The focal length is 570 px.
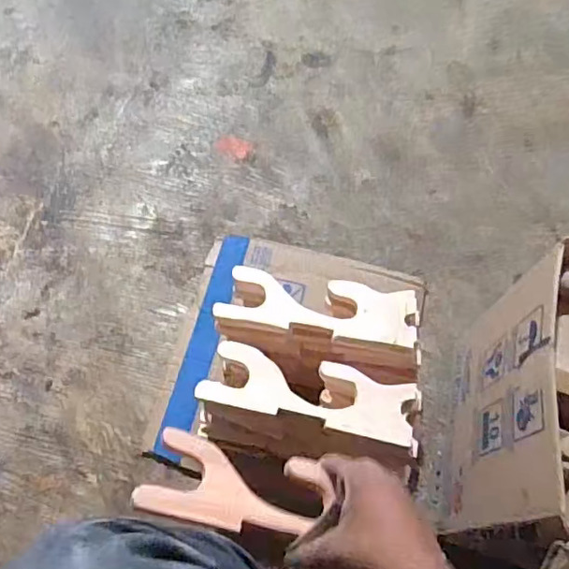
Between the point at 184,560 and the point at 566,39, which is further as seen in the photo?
the point at 566,39

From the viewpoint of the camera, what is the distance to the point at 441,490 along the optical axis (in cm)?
71.8

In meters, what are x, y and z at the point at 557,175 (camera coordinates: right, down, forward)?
(0.455, -0.181, 1.020)

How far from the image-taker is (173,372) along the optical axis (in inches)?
29.97

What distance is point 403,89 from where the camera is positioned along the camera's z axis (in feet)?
3.489

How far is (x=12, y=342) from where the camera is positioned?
757 millimetres

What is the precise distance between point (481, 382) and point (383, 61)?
2.186 feet

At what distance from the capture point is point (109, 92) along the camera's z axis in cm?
100.4

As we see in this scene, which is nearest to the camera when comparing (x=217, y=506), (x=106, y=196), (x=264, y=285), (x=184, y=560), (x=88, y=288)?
(x=184, y=560)

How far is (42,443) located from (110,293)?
227 millimetres

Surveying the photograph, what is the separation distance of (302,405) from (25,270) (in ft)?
1.557

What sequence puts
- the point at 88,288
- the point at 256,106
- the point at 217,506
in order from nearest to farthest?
the point at 217,506 → the point at 88,288 → the point at 256,106

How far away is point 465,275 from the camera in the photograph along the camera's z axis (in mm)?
891

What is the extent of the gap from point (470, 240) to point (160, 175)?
50.1cm

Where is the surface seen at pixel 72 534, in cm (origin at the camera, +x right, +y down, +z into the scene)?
(-10.9, 12.8, 27.7)

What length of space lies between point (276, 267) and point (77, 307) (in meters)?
0.292

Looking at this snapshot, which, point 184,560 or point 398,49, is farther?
point 398,49

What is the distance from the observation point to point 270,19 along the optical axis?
3.677 feet

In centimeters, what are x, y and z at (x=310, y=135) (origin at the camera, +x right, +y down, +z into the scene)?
(3.8, -25.1, 99.3)

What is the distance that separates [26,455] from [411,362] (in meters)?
0.489

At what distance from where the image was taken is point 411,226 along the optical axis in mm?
919

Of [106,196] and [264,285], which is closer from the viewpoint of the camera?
[264,285]

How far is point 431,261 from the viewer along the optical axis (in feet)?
2.957
